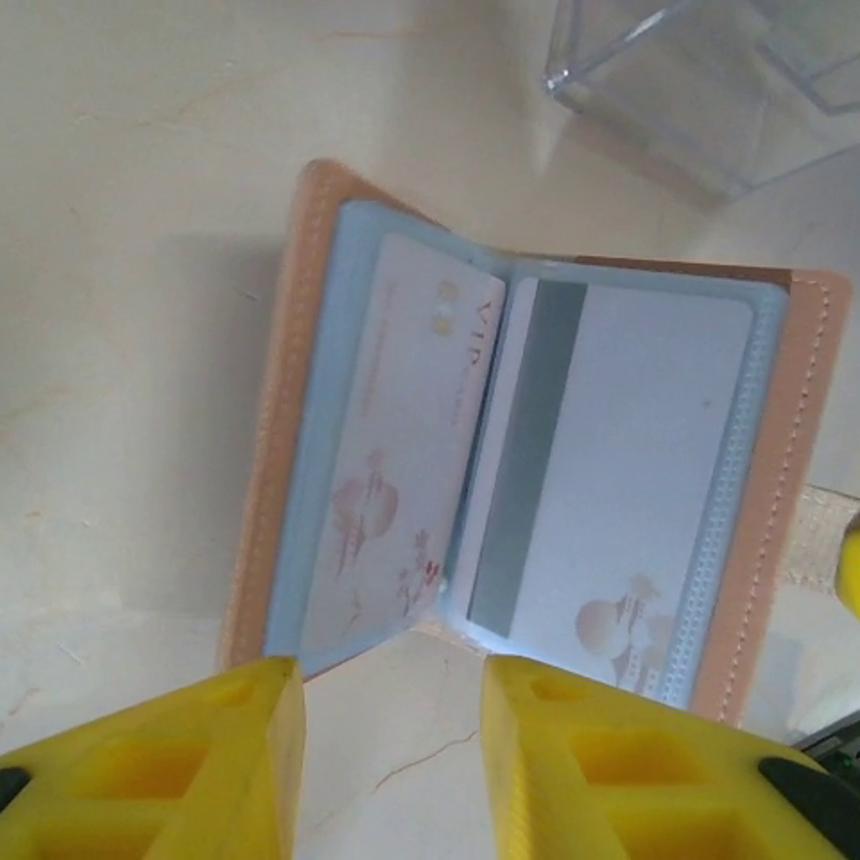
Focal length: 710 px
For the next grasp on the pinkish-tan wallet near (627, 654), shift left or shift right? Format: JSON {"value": "right"}
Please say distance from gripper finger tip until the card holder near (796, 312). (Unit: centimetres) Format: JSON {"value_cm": 9.9}
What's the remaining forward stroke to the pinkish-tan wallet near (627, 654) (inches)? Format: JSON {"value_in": 1.6}
